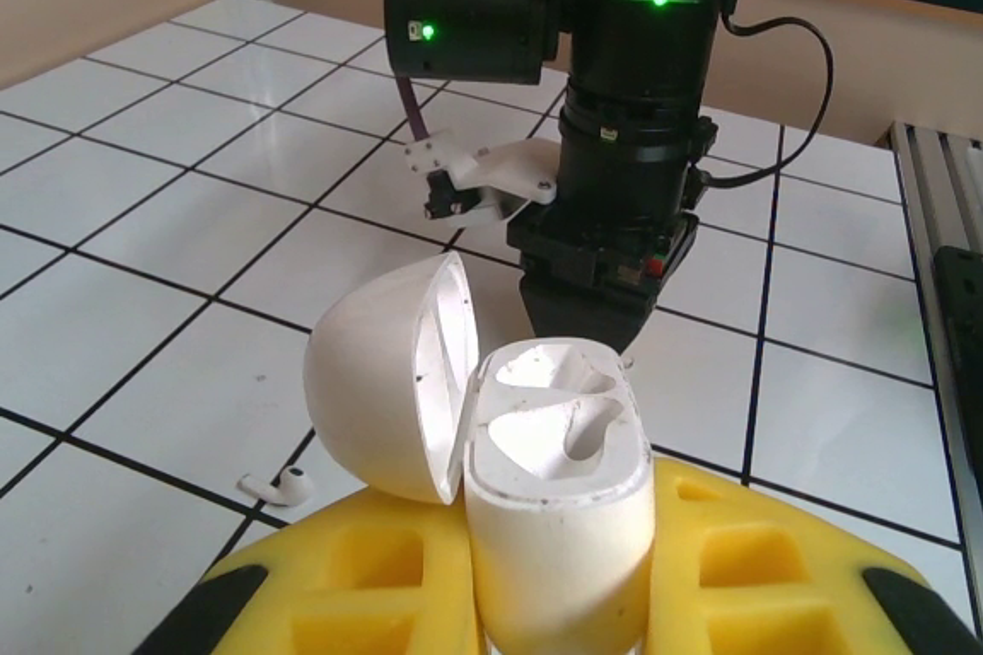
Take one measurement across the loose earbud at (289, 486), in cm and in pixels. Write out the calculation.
Real size ≈ 2.7 cm
Endpoints: (250, 494), (312, 482)
Size in pixels = √((312 - 250)² + (494 - 482)²) = 63 px
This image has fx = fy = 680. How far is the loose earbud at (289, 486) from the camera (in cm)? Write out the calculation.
Depth = focal length · real size / size in pixels = 680 · 2.7 / 63 = 29.1 cm
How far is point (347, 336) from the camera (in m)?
0.069
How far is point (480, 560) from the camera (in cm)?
6.7
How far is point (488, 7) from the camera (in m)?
0.239
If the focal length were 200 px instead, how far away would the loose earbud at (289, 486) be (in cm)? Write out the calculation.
Depth = focal length · real size / size in pixels = 200 · 2.7 / 63 = 8.6 cm
